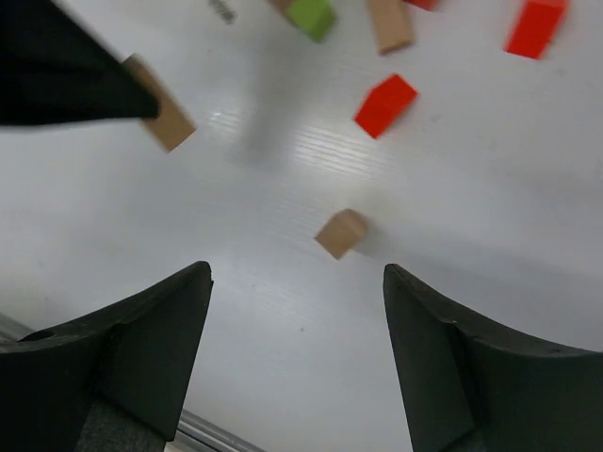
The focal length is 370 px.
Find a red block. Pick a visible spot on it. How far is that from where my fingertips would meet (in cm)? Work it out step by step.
Where the fingertips would meet: at (295, 270), depth ≈ 14.9 cm
Red block: at (541, 16), depth ≈ 23.7 cm
Forward = object depth - fingertip depth = 23.7 - 14.9 = 8.8 cm
Right of the fingertips ≈ 15.6 cm
Down from the fingertips ≈ -15.3 cm
Straight-line distance = √(forward² + right² + down²) = √(8.8² + 15.6² + (-15.3)²) = 23.6 cm
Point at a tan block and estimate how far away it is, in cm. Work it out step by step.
Position in the image: (346, 230)
Edge pixels: (330, 219), (355, 244)
Size in pixels = √((355 - 330)² + (244 - 219)²) = 35 px
Real size ≈ 2.5 cm
Depth = focal length × real size / size in pixels = 370 × 2.5 / 35 = 26.4 cm
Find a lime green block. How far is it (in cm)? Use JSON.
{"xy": [313, 16], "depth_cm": 27.3}
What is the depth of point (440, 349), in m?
0.083
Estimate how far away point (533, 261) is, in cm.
27.4
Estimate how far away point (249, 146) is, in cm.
32.7
